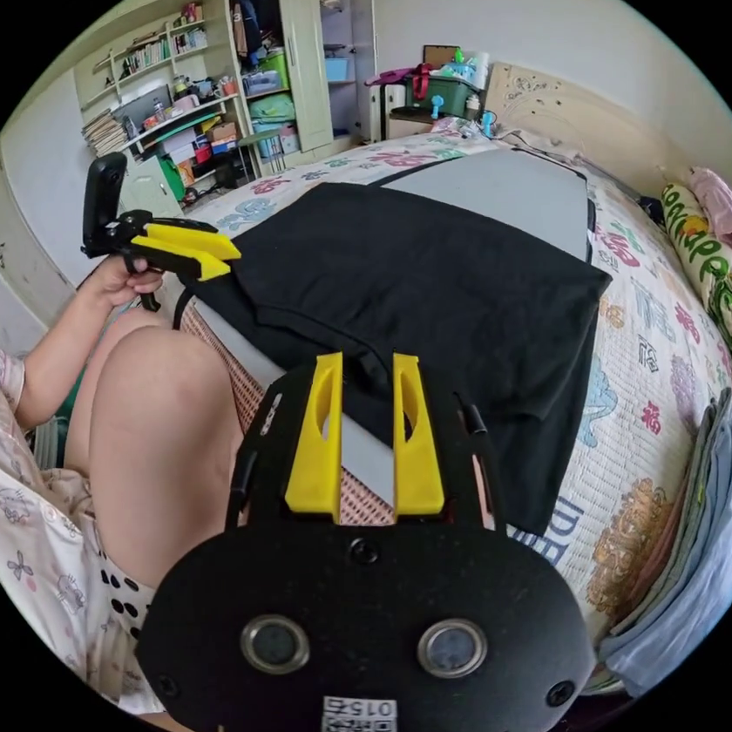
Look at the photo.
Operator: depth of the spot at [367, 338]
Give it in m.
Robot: 0.302 meters from the camera.
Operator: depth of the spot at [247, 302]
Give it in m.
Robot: 0.349 meters from the camera.
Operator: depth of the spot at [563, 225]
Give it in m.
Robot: 0.459 meters from the camera.
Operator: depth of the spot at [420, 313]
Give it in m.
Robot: 0.314 meters from the camera.
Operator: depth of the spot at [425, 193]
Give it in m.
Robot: 0.533 meters from the camera.
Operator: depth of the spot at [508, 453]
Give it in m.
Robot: 0.222 meters from the camera.
